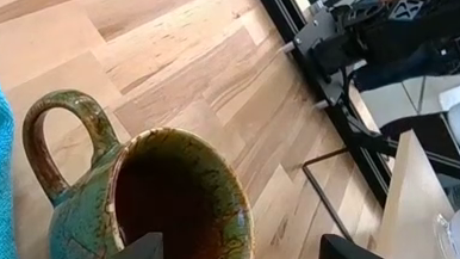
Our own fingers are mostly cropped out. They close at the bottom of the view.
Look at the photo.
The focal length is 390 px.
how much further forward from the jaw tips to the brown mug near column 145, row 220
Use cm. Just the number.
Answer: 15.1
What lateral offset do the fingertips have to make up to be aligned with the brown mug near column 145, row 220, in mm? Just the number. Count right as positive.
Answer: -58
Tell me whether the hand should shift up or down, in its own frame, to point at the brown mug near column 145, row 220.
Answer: down
